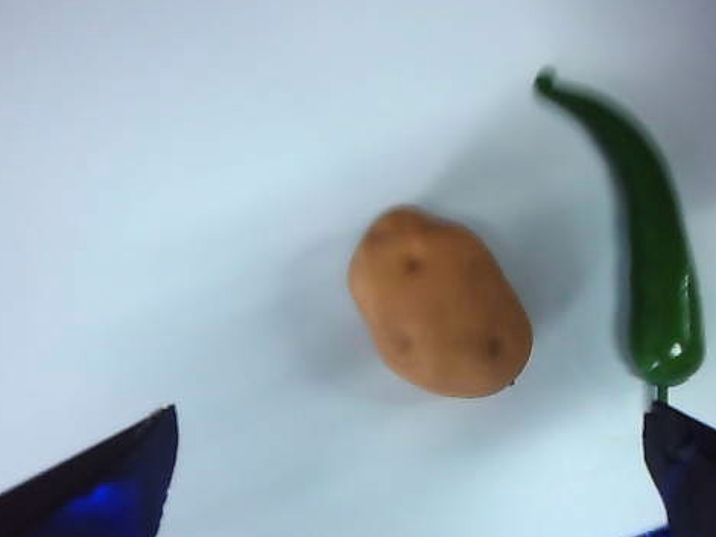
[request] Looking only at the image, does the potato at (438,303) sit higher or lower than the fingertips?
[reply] Higher
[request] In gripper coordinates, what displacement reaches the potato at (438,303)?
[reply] Right: 1.0cm, then down: 2.8cm, then forward: 13.6cm
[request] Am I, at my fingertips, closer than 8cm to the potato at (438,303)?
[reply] No
